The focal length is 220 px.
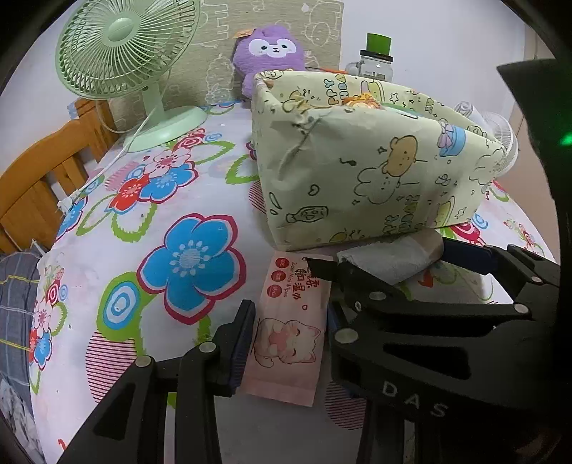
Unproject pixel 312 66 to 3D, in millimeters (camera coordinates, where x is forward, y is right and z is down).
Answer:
(391, 59, -442)

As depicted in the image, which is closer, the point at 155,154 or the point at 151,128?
the point at 155,154

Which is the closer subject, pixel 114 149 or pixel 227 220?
pixel 227 220

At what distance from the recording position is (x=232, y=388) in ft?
0.215

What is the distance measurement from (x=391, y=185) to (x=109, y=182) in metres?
0.339

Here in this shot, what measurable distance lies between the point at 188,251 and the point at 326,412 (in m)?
0.142

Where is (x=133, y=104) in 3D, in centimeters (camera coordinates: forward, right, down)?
(32.3, -35.3, -33.3)

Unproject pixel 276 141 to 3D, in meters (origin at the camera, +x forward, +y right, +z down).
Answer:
(0.084, -0.005, -0.046)

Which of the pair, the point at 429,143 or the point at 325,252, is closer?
the point at 429,143

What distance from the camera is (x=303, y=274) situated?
13.3 centimetres

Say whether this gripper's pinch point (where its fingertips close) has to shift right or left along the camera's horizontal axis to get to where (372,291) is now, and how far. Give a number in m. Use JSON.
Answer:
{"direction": "right", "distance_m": 0.036}

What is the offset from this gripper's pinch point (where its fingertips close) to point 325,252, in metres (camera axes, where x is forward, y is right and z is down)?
(0.021, 0.026, -0.032)

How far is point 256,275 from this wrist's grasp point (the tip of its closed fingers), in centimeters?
3.0

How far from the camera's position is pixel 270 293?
12.5 cm

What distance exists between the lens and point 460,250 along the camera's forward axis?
125 mm

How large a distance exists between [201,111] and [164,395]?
1.479 ft

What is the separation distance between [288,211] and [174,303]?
3.73 inches

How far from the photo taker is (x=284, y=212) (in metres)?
0.116

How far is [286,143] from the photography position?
82mm

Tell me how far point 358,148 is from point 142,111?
1.735ft

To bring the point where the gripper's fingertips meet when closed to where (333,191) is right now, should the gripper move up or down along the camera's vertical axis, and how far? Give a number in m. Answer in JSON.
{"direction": "up", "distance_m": 0.063}

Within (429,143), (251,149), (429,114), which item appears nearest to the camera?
(429,143)

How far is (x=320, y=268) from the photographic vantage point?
13.4 cm

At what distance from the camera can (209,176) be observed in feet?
0.704

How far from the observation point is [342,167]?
0.092 m

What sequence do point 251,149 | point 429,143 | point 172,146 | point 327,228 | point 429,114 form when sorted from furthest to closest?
point 172,146 > point 251,149 > point 429,114 > point 327,228 > point 429,143

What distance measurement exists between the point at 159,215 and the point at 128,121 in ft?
1.356
